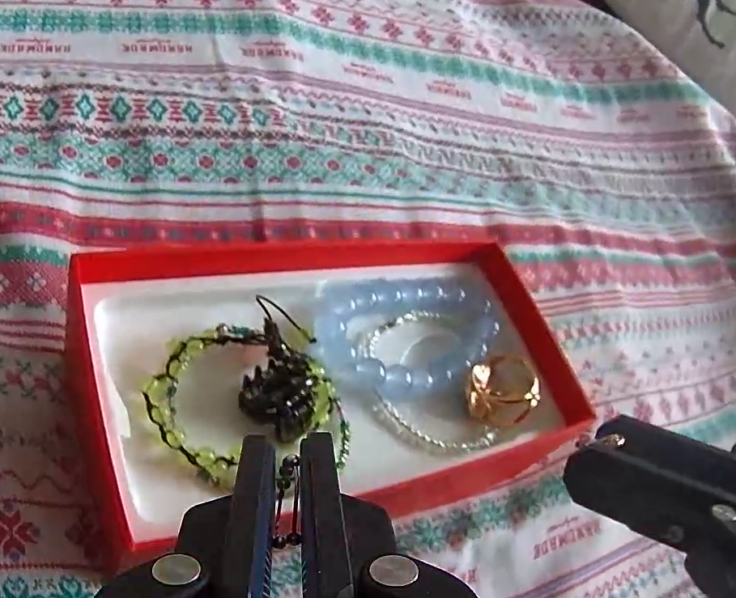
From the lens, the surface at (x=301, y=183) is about 29.1 cm away.
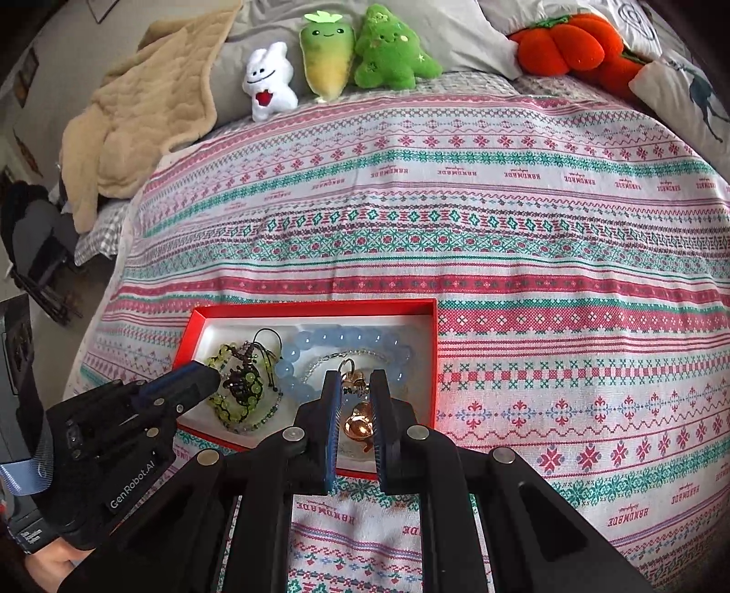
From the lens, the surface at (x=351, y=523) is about 14.0 cm away.
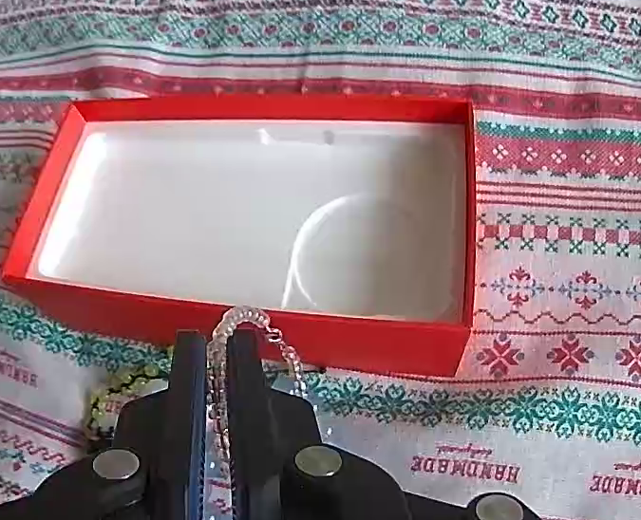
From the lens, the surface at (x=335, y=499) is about 7.5 cm away.
